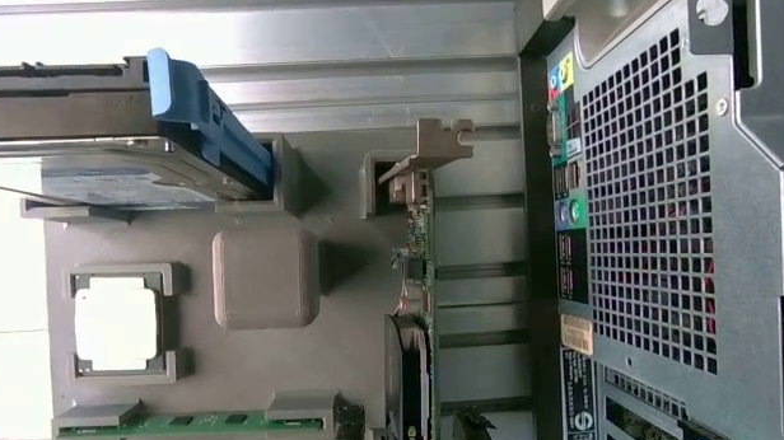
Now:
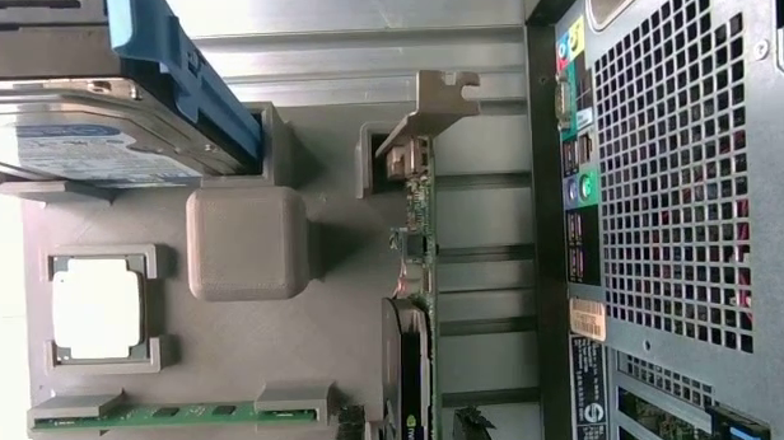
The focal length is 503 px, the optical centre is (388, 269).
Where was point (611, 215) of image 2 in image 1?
[597, 239]
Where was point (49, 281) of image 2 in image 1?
[71, 298]
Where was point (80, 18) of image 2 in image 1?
[123, 84]
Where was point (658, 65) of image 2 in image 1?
[638, 107]
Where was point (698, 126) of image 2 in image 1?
[671, 167]
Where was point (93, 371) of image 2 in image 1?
[112, 383]
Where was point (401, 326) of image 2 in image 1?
[402, 343]
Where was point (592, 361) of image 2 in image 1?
[582, 373]
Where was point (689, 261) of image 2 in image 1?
[664, 288]
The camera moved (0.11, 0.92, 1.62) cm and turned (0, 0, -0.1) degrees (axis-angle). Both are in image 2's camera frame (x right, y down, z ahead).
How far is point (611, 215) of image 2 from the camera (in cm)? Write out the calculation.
Match in image 1: (597, 239)
Lens distortion: small
With the camera's turn undone = (597, 239) rotated by (0, 0, 0.1) degrees = (597, 239)
Parallax in y = 239 − 215 = 24 px
Pixels from centre = 239 − 269 = -30 px
Depth = (focal length × move down − pixels from centre × move ahead) ÷ parallax = (503 × 0.92 − (-30) × 1.62) ÷ 24 = (462.76 − (-48.6)) ÷ 24 = 511.36 ÷ 24 = 21.3 cm
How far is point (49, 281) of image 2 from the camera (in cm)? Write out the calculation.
Match in image 1: (71, 298)
Lens distortion: small
With the camera's turn undone = (71, 298) rotated by (0, 0, 0.1) degrees = (71, 297)
Parallax in x = 71 − 49 = 22 px
Pixels from centre = 71 − 388 = -317 px
Depth = (focal length × move right − pixels from centre × move ahead) ÷ parallax = (503 × 0.11 − (-317) × 1.62) ÷ 22 = (55.33 − (-513.54)) ÷ 22 = 568.87 ÷ 22 = 25.9 cm
